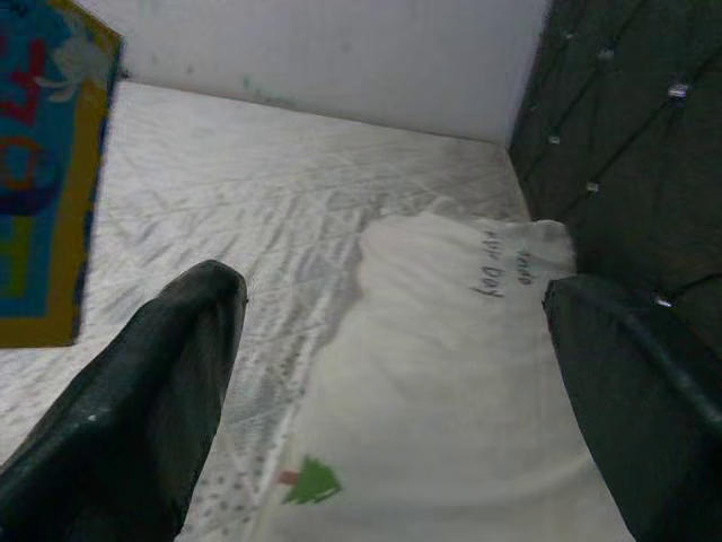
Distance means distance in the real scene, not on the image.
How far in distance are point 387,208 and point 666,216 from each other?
538 mm

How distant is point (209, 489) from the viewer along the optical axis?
17.01 inches

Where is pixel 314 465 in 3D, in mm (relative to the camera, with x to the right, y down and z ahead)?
(-35, 152, 348)

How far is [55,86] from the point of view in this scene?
241 millimetres

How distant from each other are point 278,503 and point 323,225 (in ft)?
1.922

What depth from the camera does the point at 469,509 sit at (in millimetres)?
296

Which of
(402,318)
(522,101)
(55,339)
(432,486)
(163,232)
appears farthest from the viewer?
(522,101)

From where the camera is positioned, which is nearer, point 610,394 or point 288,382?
point 610,394

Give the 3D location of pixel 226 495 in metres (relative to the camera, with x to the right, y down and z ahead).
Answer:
(-0.125, 0.215, 0.430)

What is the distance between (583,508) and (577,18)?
3.104 feet

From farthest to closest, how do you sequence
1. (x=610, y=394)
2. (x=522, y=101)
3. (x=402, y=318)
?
(x=522, y=101) → (x=402, y=318) → (x=610, y=394)

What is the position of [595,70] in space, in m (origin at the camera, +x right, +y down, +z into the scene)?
(0.394, -0.327, 0.770)

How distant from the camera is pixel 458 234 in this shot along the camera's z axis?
1.880ft

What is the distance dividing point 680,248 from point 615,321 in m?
0.473

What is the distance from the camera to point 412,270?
522 millimetres

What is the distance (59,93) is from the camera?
9.52 inches

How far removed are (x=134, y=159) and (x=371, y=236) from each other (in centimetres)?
64.9

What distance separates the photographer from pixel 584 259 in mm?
669

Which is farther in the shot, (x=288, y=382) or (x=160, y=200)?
(x=160, y=200)

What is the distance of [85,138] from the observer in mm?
255

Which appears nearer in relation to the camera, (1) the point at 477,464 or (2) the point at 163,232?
(1) the point at 477,464

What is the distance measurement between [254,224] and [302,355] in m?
0.335

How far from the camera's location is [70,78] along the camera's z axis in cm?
24.7
